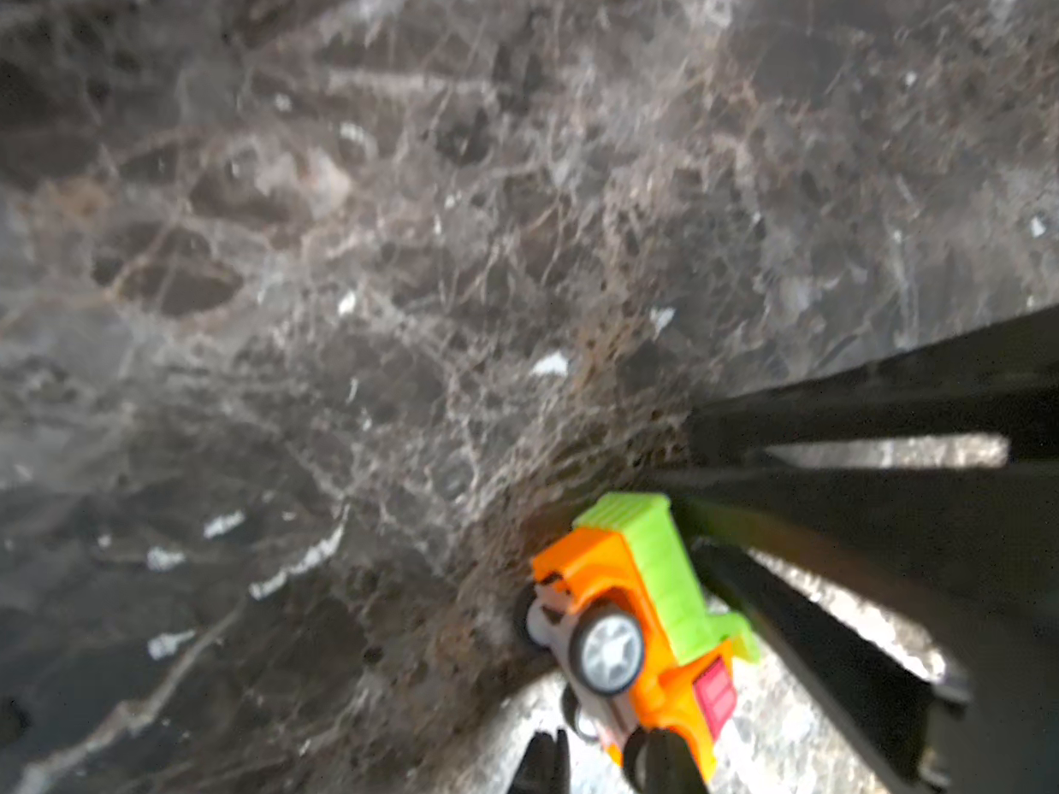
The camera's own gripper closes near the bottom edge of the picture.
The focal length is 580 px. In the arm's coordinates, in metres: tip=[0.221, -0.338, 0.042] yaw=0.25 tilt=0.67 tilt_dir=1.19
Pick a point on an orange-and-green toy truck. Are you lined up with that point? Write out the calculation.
Orange-and-green toy truck: pixel (630, 609)
Going straight down, the gripper lands at: (595, 743)
Offset right in the image ≈ 0.005 m
Offset up in the image ≈ 0.021 m
Image right, in the arm's axes = (cos(yaw), sin(yaw)) = (cos(0.25), sin(0.25)) = (0.969, 0.247)
Image up, in the arm's axes = (-sin(yaw), cos(yaw)) = (-0.247, 0.969)
Move = offset right * image right + offset up * image up = 0.005 * (0.969, 0.247) + 0.021 * (-0.247, 0.969) = (0.000, 0.022) m
New position = tip + move = (0.221, -0.338) + (0.000, 0.022) = (0.221, -0.316) m
Distance to move = sqrt(0.000^2 + 0.022^2) = 0.022 m
Lined up (within 0.02 m)? 0.022 >= 0.02, so no
